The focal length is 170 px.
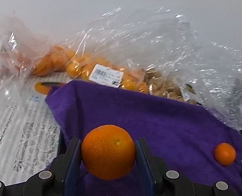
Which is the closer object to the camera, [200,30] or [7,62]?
[7,62]

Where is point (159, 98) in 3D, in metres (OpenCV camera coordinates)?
(0.067, 0.000, 0.291)

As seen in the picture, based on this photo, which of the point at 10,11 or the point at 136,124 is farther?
the point at 10,11

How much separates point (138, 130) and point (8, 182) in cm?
19.0

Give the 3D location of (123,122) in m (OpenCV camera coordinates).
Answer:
(0.004, 0.038, 0.257)

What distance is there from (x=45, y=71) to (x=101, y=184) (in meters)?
0.228

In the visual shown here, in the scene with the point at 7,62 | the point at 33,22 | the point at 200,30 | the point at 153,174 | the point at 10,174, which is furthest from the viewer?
the point at 200,30

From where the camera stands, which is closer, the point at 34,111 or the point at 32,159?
the point at 32,159

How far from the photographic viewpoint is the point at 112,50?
1.123ft

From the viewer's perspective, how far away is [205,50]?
33.7 centimetres

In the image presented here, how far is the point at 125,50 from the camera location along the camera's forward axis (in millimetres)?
352

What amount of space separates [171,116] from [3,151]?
27.0cm

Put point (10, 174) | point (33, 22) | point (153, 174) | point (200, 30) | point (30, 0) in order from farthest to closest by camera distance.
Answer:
point (200, 30) → point (33, 22) → point (30, 0) → point (10, 174) → point (153, 174)

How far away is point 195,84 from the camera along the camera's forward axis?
1.119 feet

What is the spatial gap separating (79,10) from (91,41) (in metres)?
0.095

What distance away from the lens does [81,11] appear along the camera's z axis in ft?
1.137

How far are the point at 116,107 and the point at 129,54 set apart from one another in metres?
0.144

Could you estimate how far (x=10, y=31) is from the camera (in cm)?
21.7

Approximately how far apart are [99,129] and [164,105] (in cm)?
19.8

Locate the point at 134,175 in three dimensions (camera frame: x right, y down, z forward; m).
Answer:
(0.017, 0.089, 0.182)

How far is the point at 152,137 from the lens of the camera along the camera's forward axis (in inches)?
9.83

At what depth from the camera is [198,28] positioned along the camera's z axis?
42.1 cm

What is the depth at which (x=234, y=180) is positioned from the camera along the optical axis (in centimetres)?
21.1
